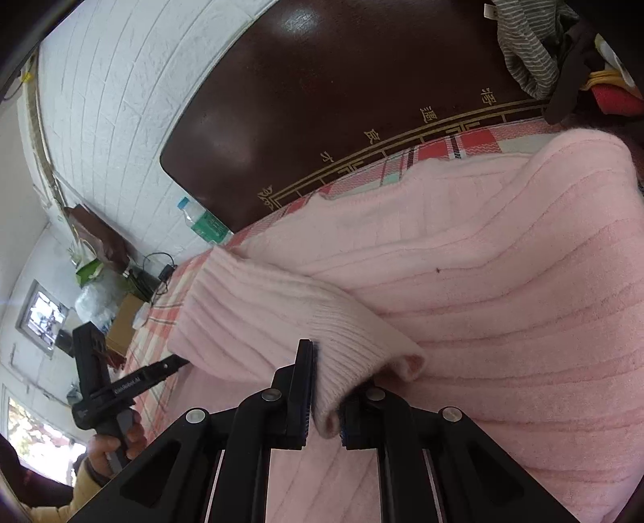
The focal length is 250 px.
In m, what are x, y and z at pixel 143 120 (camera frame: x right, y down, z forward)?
(-0.356, -0.320, 0.316)

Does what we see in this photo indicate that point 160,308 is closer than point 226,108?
No

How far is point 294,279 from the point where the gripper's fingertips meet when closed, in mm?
78

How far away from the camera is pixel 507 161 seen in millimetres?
128

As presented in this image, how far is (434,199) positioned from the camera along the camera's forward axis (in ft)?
0.511

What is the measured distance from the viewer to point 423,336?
12.4 centimetres

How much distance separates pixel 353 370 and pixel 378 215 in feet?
0.436

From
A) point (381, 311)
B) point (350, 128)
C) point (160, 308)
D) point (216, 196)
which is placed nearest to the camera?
point (381, 311)

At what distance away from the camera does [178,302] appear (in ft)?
1.758

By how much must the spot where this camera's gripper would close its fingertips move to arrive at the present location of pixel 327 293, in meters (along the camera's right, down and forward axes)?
(0.002, -0.029, 0.033)

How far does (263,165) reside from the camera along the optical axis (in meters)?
0.346

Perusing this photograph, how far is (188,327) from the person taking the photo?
0.236 m

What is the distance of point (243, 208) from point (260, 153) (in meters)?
0.145

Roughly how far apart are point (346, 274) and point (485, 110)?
0.233 meters

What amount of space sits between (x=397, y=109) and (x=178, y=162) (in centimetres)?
40.3

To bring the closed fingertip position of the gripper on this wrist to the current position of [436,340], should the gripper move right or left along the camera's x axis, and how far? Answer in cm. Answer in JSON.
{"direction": "right", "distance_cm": 5.9}

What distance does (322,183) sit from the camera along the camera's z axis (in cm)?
34.1

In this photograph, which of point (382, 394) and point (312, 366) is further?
point (312, 366)

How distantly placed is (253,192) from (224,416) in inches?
15.74

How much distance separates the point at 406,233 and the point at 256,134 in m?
0.268

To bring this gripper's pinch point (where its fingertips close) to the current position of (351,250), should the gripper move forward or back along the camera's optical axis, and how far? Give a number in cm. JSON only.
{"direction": "forward", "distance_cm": 5.7}

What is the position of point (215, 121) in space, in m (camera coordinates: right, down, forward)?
(-0.160, -0.238, 0.290)

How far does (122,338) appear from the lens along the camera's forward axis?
959mm

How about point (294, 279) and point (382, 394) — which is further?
point (294, 279)

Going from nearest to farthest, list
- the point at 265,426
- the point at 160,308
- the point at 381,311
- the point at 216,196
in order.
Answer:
the point at 265,426 < the point at 381,311 < the point at 216,196 < the point at 160,308

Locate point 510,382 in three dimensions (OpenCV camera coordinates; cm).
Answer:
(8.6, 4.7, 8.4)

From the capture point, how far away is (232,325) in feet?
0.685
